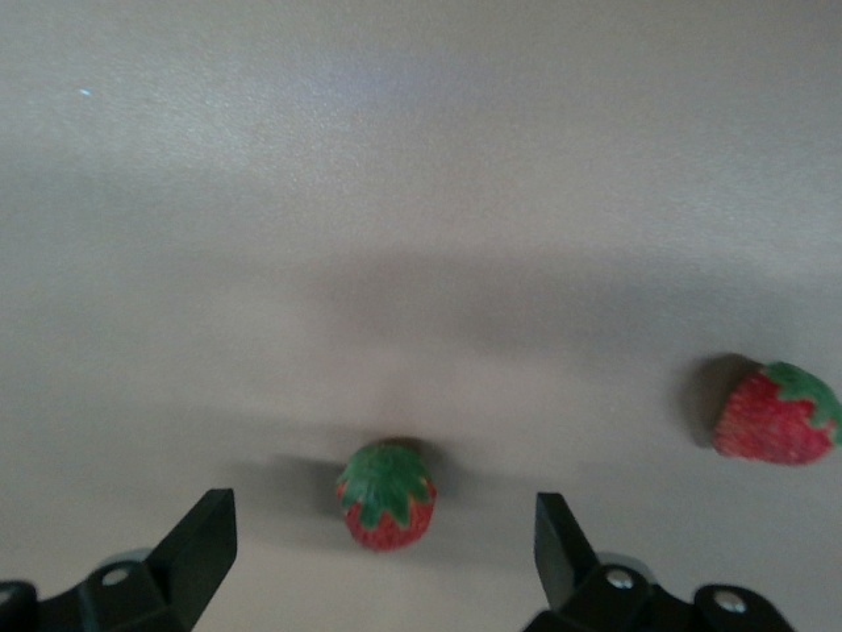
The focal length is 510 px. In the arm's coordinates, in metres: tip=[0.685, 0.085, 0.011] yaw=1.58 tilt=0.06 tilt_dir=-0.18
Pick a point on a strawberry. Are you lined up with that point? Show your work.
Strawberry: pixel (782, 415)
Where the gripper would land: (390, 503)
Gap right in the picture: about 0.115 m
Gap up in the picture: about 0.033 m
Picture right, in the arm's axes = (cos(yaw), sin(yaw)) = (cos(1.58), sin(1.58)) = (-0.009, 1.000)
Picture up, in the arm's axes = (-sin(yaw), cos(yaw)) = (-1.000, -0.009)
Move = gap right * picture right + gap up * picture up = 0.115 * (-0.009, 1.000) + 0.033 * (-1.000, -0.009) = (-0.034, 0.115) m
New position = tip + move = (0.685, 0.085) + (-0.034, 0.115) = (0.651, 0.200) m
Distance to move = sqrt((-0.034)^2 + 0.115^2) = 0.120 m
Lined up (within 0.02 m)? 0.120 >= 0.02, so no
